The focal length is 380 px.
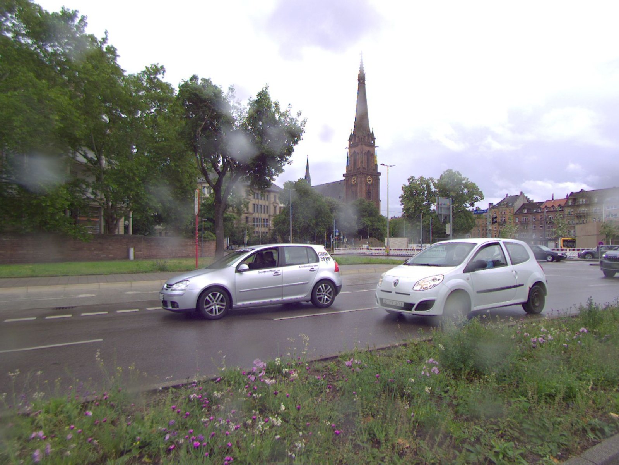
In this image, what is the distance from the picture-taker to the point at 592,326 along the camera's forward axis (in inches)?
228

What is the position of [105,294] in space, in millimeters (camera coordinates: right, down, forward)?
(-5974, 1739, 10869)

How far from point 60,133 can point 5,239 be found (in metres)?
12.1

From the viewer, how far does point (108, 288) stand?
12559 mm

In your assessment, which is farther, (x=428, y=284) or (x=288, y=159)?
(x=288, y=159)

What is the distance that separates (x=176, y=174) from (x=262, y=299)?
30.1 metres

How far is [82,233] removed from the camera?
30074 mm

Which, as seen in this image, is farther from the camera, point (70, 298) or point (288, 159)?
point (288, 159)

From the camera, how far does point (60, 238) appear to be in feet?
99.8

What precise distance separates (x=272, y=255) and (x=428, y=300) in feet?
13.0

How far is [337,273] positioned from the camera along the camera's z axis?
8.99 metres

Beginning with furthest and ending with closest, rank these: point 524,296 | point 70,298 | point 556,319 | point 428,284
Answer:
point 70,298, point 524,296, point 428,284, point 556,319

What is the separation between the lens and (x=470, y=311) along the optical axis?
690cm

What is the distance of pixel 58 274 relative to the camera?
46.2 ft

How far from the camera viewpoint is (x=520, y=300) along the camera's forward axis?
299 inches

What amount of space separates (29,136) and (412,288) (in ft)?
79.9

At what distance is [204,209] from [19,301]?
53123mm

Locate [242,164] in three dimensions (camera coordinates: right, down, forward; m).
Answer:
(-3.98, -3.86, 22.46)

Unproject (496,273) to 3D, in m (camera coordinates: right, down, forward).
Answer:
(3.45, 0.73, 7.17)

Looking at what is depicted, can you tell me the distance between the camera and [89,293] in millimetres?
11030

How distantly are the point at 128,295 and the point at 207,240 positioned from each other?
40592 mm

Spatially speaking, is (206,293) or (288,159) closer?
(206,293)

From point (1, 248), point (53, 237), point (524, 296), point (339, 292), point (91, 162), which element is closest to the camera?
point (524, 296)
